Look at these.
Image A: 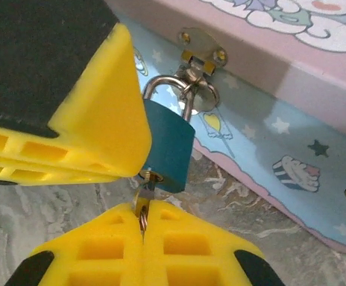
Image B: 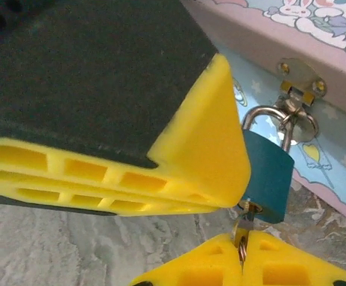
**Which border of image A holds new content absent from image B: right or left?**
right

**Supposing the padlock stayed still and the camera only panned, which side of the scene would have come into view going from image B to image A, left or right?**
right

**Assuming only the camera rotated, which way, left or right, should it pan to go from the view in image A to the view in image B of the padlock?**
left

